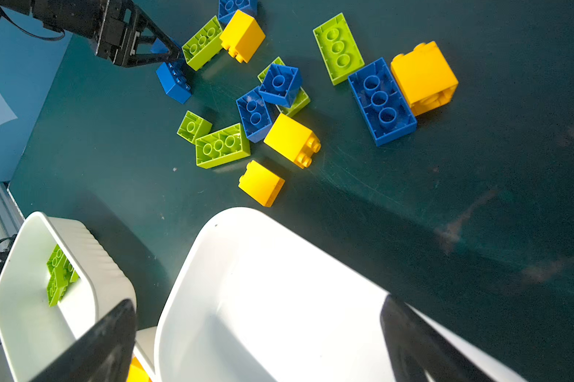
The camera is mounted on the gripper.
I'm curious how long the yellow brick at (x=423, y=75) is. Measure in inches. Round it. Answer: 2 in
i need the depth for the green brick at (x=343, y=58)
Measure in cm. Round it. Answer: 24 cm
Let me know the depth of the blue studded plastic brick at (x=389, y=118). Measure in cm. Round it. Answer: 21 cm
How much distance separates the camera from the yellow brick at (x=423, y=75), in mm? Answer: 189 mm
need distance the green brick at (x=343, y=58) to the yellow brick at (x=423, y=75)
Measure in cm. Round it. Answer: 8 cm
